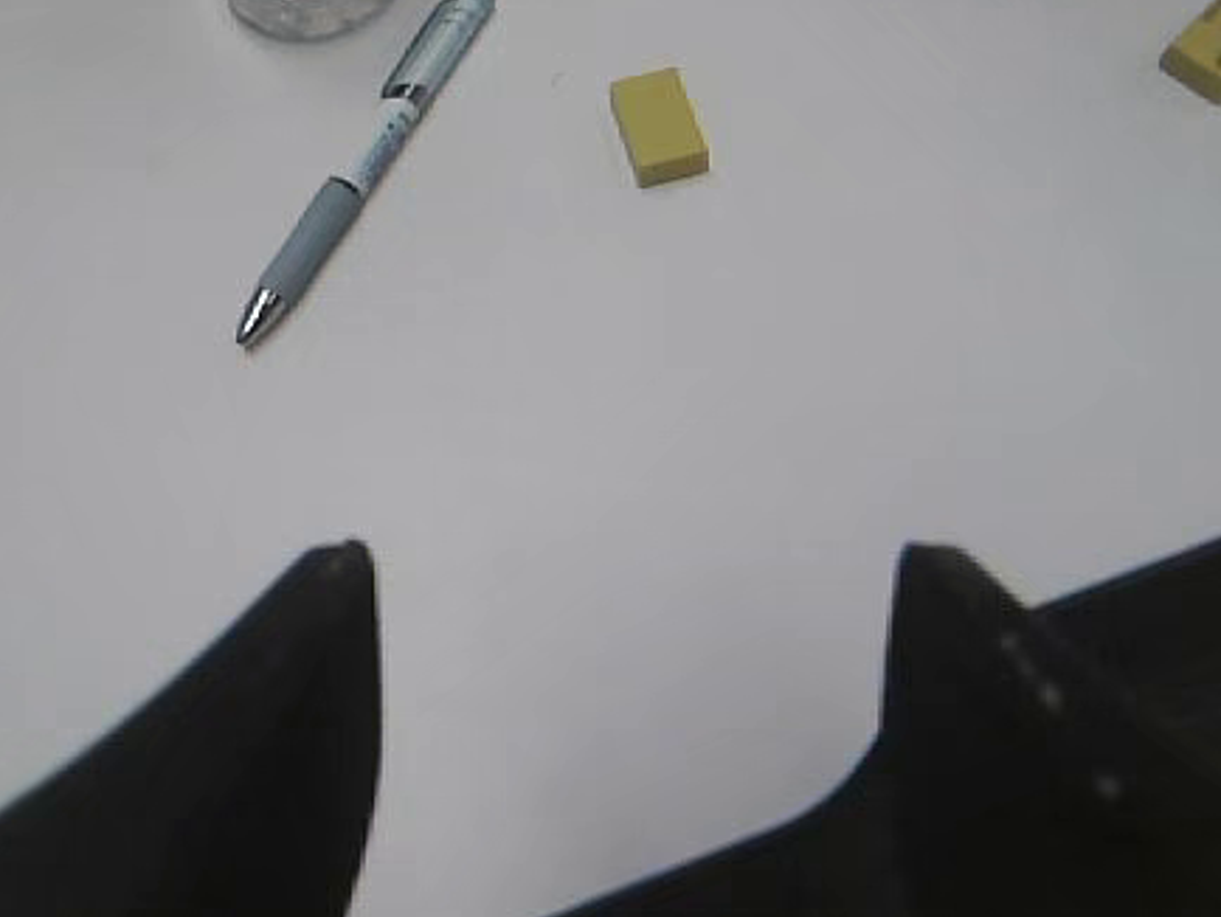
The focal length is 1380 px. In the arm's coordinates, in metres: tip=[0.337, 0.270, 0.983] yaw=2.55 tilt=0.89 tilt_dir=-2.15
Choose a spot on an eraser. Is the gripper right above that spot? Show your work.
Eraser: pixel (656, 119)
Where the gripper would land: (618, 909)
Offset right in the picture ≈ 0.011 m
Offset up in the picture ≈ 0.208 m
Picture right, in the arm's axes = (cos(yaw), sin(yaw)) = (cos(2.55), sin(2.55)) = (-0.830, 0.558)
Picture up, in the arm's axes = (-sin(yaw), cos(yaw)) = (-0.558, -0.830)
Move = offset right × picture right + offset up × picture up = 0.011 × (-0.830, 0.558) + 0.208 × (-0.558, -0.830) = (-0.125, -0.167) m
Goal = tip + move = (0.337, 0.270) + (-0.125, -0.167) = (0.212, 0.103) m
Distance to move = √((-0.125)² + (-0.167)²) = 0.209 m
Lined up (within 0.02 m)? 0.209 ≥ 0.02, so no
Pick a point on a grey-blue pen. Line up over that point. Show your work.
Grey-blue pen: pixel (457, 21)
Where the gripper would land: (618, 909)
Offset right in the picture ≈ -0.051 m
Offset up in the picture ≈ 0.253 m
Picture right, in the arm's axes = (cos(yaw), sin(yaw)) = (cos(2.55), sin(2.55)) = (-0.830, 0.558)
Picture up, in the arm's axes = (-sin(yaw), cos(yaw)) = (-0.558, -0.830)
Move = offset right × picture right + offset up × picture up = -0.051 × (-0.830, 0.558) + 0.253 × (-0.558, -0.830) = (-0.099, -0.238) m
Goal = tip + move = (0.337, 0.270) + (-0.099, -0.238) = (0.238, 0.032) m
Distance to move = √((-0.099)² + (-0.238)²) = 0.258 m
Lined up before moving (within 0.02 m)? 0.258 ≥ 0.02, so no
